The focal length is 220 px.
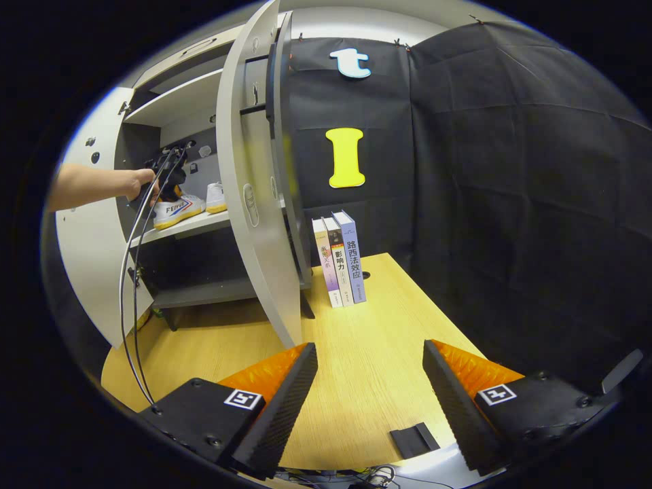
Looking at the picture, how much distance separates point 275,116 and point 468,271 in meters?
0.877

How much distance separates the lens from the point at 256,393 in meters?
0.077

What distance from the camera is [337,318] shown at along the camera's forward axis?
51.2 centimetres

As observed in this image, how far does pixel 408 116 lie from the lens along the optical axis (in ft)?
2.768

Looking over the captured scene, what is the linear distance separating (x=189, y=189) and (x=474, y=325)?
1283 millimetres

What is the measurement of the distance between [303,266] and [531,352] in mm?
850

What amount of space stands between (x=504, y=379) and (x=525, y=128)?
0.736 metres

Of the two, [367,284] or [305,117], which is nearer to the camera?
[367,284]

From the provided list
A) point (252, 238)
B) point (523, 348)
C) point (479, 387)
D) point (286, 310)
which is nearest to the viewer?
point (479, 387)

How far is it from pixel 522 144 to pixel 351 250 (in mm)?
640

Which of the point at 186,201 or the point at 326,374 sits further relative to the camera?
the point at 186,201

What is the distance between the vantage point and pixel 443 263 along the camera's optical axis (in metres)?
0.872

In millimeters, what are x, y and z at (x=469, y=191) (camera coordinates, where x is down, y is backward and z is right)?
(-231, -654, 522)

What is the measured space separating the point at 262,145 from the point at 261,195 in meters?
0.105

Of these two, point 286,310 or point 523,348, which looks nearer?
point 286,310

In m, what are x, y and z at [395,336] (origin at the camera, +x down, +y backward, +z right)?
(0.224, -0.408, 0.142)

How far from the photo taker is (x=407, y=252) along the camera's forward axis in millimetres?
1090

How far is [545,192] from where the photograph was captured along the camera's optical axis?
1.140 ft

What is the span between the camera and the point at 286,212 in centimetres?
44.4

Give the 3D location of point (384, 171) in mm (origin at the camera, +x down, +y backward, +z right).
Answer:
(-380, -910, 255)

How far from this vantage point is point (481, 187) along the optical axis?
1.944 ft

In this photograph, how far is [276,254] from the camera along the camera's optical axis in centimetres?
30.1

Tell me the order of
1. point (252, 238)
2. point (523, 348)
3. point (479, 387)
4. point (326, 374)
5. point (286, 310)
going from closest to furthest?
point (479, 387) → point (252, 238) → point (286, 310) → point (326, 374) → point (523, 348)
